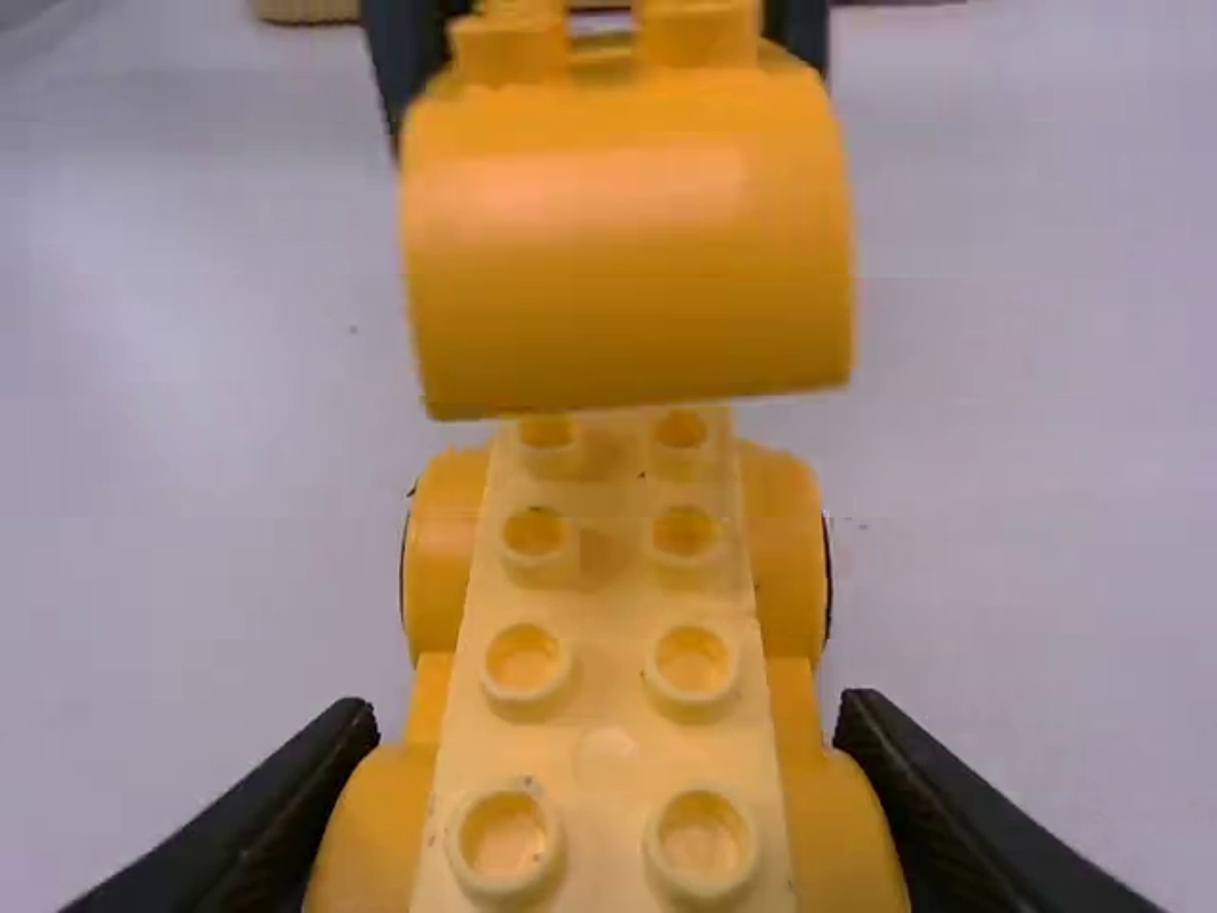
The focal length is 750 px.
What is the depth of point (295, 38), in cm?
34.2
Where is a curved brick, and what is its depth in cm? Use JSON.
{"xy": [628, 250], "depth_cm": 5.2}
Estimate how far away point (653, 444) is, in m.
0.091
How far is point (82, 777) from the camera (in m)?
0.107
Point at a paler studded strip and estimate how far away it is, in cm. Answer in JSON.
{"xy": [609, 649], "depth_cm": 7.5}
